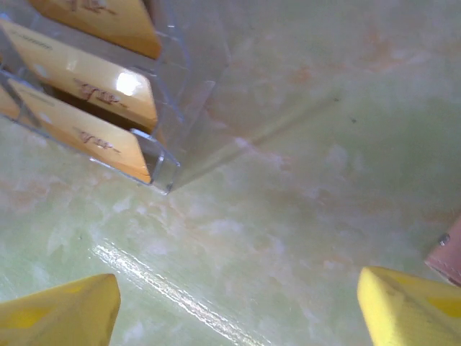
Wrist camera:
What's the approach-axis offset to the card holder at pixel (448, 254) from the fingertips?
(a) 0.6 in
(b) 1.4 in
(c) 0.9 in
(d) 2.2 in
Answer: (d) 2.2 in
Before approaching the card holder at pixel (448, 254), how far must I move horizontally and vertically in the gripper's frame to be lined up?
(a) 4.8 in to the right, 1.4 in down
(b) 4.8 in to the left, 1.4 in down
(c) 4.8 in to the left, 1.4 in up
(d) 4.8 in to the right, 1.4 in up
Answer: (a) 4.8 in to the right, 1.4 in down
